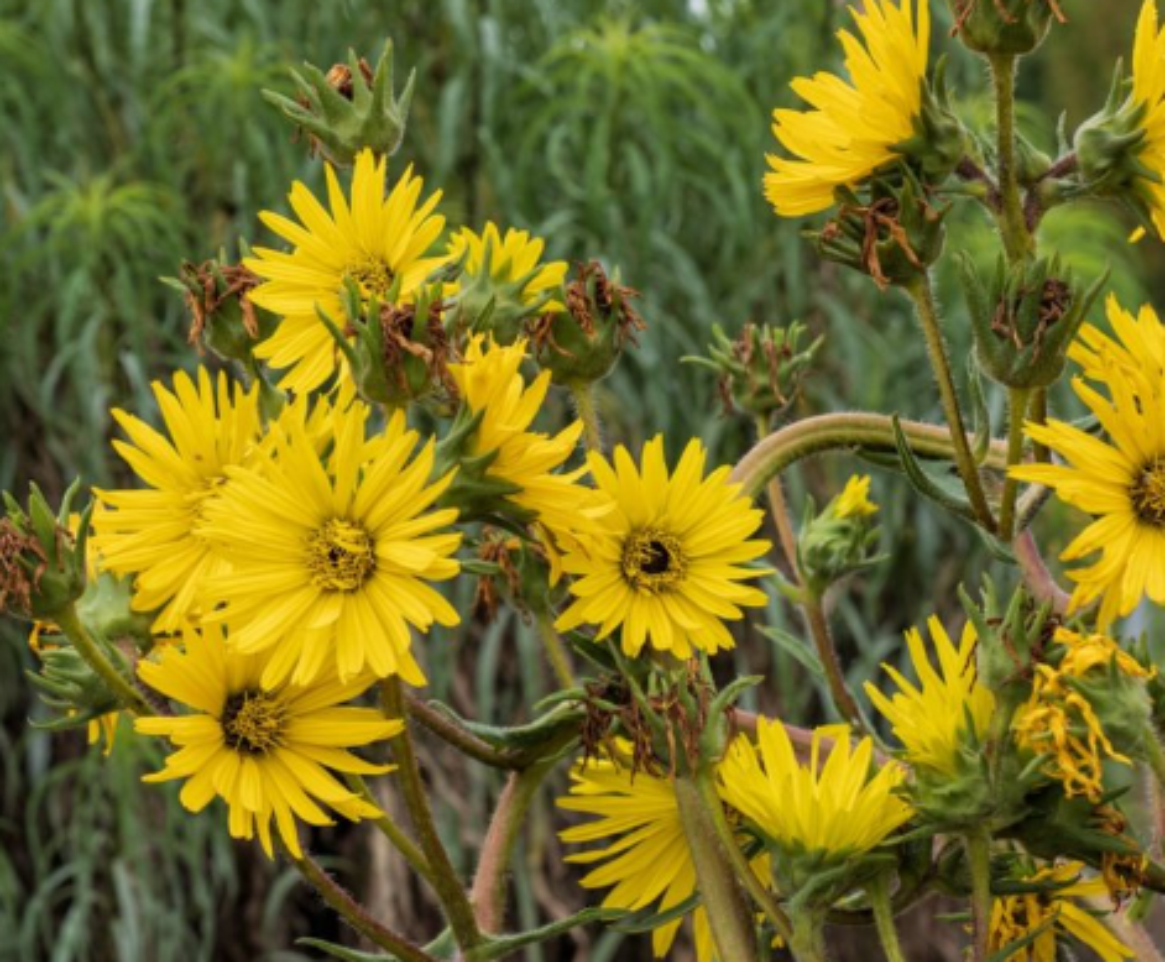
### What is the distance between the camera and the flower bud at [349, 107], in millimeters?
Roughly 957 mm.

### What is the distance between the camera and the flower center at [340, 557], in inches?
Roughly 33.0 in.

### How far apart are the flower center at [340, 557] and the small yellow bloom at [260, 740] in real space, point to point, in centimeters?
Roughly 5.9 cm.

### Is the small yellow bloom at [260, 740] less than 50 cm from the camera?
Nope.

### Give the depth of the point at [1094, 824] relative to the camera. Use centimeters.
Roughly 87.6 cm.

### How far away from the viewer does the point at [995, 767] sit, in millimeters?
Roughly 852 mm.

